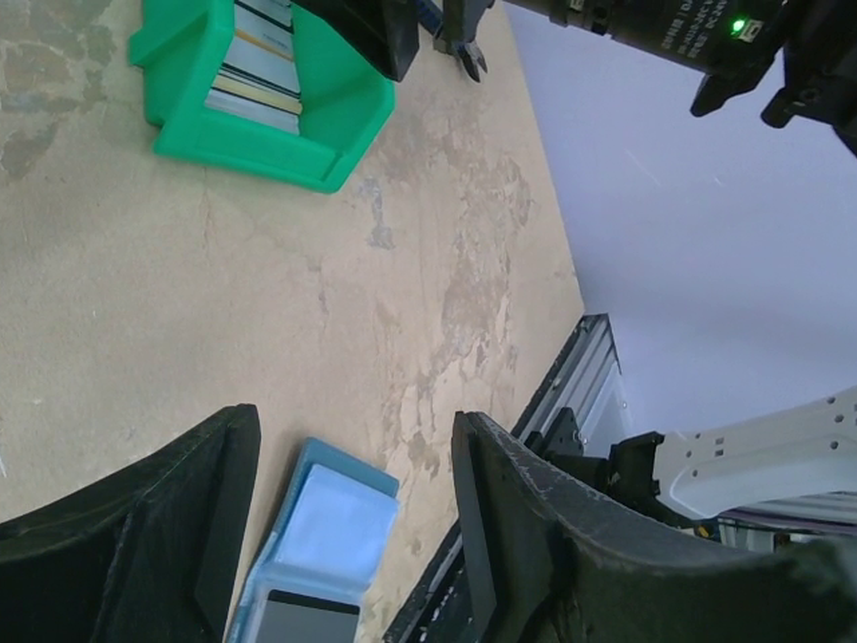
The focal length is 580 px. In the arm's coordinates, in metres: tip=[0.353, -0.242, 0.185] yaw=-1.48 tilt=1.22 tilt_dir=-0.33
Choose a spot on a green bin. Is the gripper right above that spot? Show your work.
Green bin: at (181, 40)
Spot straight below the gripper: (77, 422)
Gap right in the image ≈ 0.005 m
Gap up in the image ≈ 0.170 m
Image right, in the arm's axes = (cos(yaw), sin(yaw)) = (cos(-1.48), sin(-1.48)) = (0.091, -0.996)
Image up, in the arm's axes = (-sin(yaw), cos(yaw)) = (0.996, 0.091)
Move = gap right × image right + gap up × image up = 0.005 × (0.091, -0.996) + 0.170 × (0.996, 0.091) = (0.170, 0.010) m
Target = tip + move = (0.353, -0.242) + (0.170, 0.010) = (0.523, -0.232) m
Distance to move = √(0.170² + 0.010²) = 0.170 m
Lined up (within 0.02 m)? 0.170 ≥ 0.02, so no
